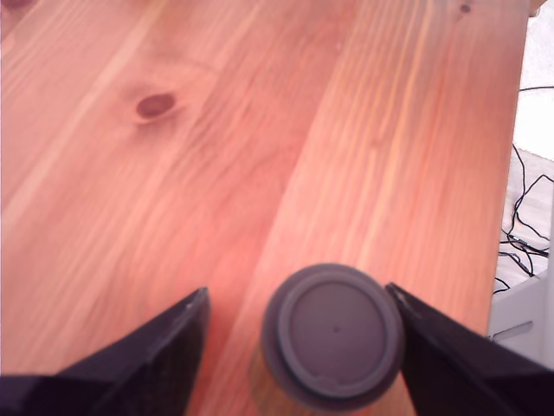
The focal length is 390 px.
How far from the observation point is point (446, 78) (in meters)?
0.185

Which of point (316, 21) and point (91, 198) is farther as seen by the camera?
point (316, 21)

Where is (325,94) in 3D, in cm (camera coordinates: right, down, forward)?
(2.0, -5.2, 17.5)

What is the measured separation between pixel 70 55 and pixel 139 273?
0.103m

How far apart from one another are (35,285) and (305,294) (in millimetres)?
95

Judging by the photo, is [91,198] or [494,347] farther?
[91,198]

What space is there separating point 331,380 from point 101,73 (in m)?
0.153

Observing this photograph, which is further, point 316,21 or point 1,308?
point 316,21

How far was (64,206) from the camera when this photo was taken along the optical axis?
0.472 feet

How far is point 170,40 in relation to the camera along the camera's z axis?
0.584 ft

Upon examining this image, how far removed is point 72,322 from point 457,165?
0.521 ft

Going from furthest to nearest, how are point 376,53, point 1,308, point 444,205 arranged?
point 376,53 > point 444,205 > point 1,308

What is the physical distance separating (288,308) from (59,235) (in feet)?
0.304

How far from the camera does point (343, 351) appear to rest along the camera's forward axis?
0.095 meters

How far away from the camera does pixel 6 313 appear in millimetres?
129

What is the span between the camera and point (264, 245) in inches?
5.73

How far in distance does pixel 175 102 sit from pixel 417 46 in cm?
11.9

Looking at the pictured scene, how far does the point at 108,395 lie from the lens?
0.071 m

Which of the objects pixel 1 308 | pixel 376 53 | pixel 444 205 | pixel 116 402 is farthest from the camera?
pixel 376 53

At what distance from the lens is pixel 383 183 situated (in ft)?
0.526

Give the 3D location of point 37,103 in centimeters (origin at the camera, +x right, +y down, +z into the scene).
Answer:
(-9.8, -4.4, 15.9)

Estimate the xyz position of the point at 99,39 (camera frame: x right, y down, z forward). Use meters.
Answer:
(-0.080, -0.076, 0.175)

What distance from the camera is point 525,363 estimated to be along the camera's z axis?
7.8 cm
